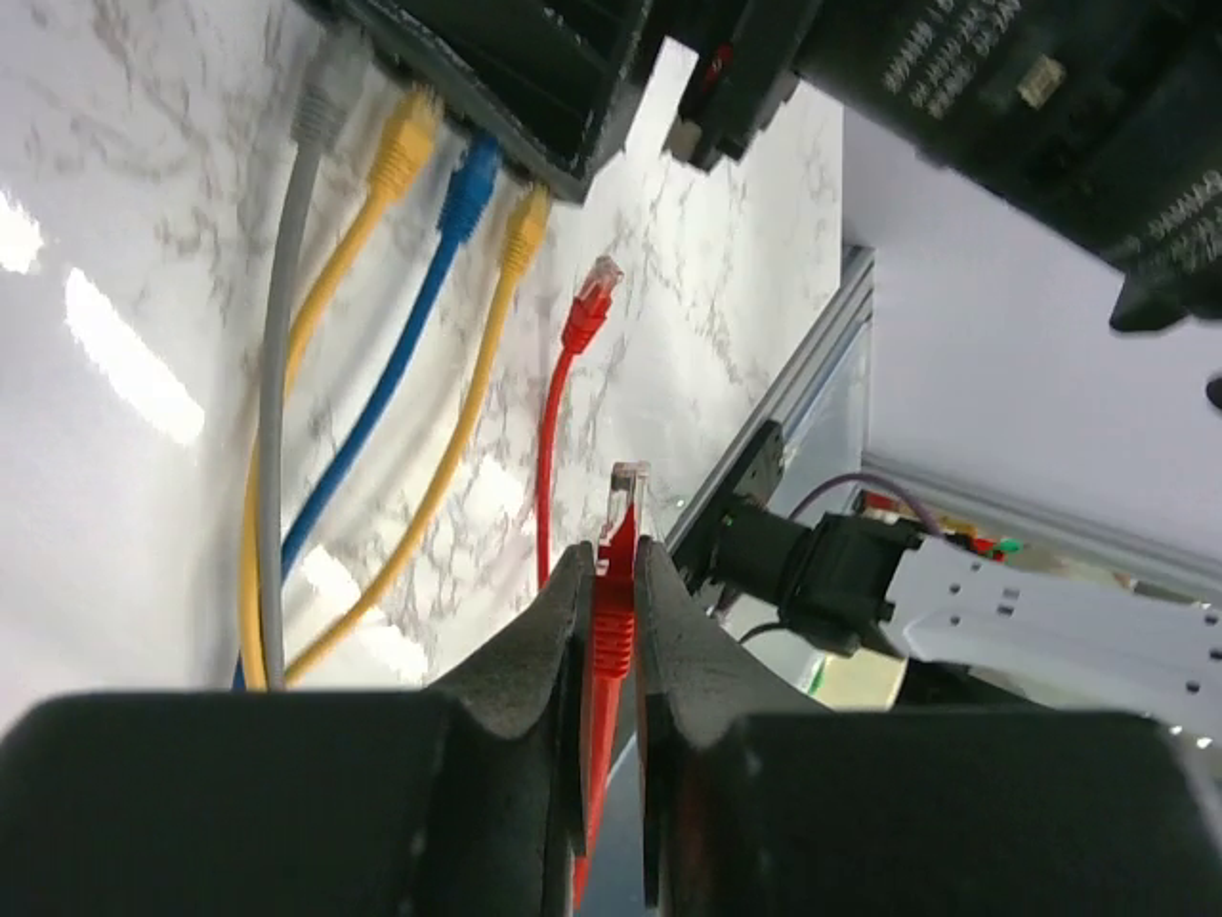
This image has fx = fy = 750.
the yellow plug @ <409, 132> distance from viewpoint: 9 inches
